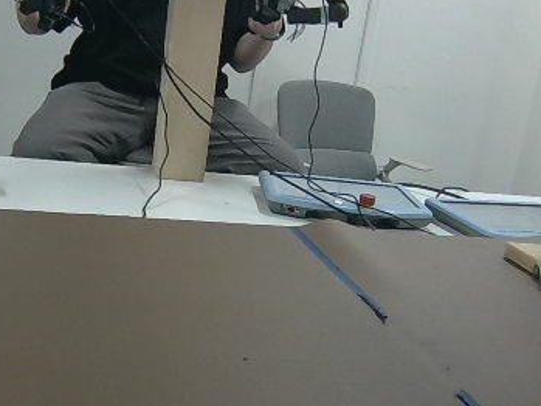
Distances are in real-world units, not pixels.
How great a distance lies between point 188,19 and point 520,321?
89.3cm

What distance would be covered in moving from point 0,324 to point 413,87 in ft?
8.74

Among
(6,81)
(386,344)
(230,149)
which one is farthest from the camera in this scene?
(6,81)

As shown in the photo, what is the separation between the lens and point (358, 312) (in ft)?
2.05

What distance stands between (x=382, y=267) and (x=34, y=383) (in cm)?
41.5

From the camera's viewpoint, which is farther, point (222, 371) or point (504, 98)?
point (504, 98)

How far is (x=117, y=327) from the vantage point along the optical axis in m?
0.53

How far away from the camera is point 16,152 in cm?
146.5

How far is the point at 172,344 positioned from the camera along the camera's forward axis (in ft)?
1.68

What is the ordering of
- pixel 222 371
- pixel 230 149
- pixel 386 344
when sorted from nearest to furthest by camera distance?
pixel 222 371
pixel 386 344
pixel 230 149

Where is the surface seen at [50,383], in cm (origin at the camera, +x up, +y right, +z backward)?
(-11.1, -13.5, -43.5)

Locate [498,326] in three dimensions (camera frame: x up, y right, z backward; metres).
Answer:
(-0.107, 0.196, -0.645)

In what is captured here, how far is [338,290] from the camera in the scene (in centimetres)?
66.7

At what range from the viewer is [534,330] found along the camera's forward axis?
65.0 cm

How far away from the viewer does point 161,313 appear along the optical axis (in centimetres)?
55.8

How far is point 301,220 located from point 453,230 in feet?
0.93

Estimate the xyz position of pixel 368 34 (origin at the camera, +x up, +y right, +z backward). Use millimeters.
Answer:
(658, 379, -2858)

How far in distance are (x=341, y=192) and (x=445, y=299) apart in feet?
2.24

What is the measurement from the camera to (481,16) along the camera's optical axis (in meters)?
2.99

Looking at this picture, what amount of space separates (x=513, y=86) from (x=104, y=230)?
273.7cm

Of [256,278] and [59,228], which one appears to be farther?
[59,228]

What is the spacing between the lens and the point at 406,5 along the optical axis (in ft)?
9.42

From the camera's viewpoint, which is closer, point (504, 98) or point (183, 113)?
point (183, 113)
